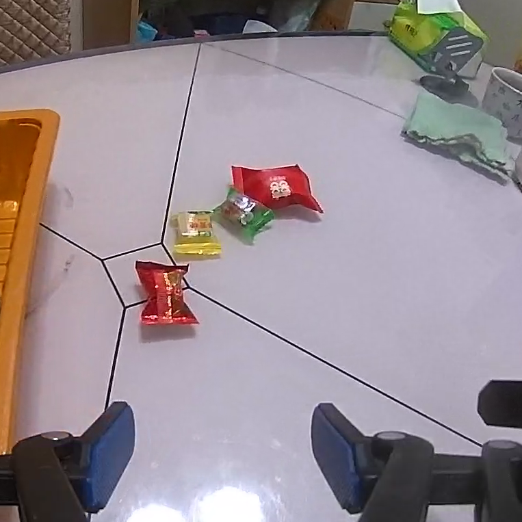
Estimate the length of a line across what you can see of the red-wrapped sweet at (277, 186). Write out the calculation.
Physical span ~ 6.1 cm
Edges: (233, 183), (310, 189)
Apparent span = sqrt((310 - 233)**2 + (189 - 183)**2) = 77 px
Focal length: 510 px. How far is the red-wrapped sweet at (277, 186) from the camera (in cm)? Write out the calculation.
Distance from the camera = focal length * physical span / apparent span = 510 * 6.1 / 77 = 40.4 cm
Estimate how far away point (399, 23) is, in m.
0.703
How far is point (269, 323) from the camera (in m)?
0.326
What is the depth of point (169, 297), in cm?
30.7
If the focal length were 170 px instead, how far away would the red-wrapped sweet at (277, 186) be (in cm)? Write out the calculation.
Distance from the camera = focal length * physical span / apparent span = 170 * 6.1 / 77 = 13.5 cm
